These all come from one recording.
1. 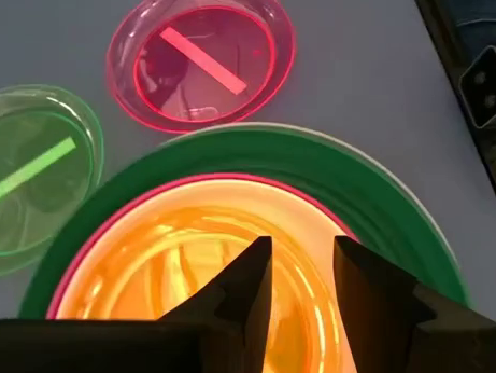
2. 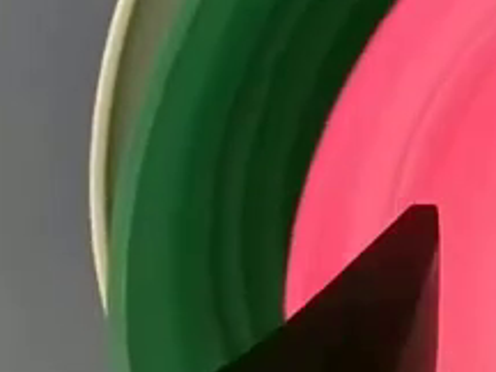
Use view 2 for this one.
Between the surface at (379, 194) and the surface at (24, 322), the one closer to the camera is the surface at (379, 194).
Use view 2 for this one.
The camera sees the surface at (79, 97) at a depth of 0.158 m.
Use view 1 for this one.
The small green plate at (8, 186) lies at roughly 0.287 m from the camera.
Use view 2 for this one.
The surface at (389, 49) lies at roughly 0.129 m from the camera.
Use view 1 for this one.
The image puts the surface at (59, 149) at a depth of 0.293 m.
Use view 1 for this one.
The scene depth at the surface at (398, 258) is 0.204 m.
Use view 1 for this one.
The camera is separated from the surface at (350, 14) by 0.309 m.
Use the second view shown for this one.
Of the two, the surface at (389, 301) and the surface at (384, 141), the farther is the surface at (384, 141).
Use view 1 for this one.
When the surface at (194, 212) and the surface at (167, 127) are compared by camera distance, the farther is the surface at (167, 127).
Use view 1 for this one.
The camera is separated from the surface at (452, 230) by 0.228 m.
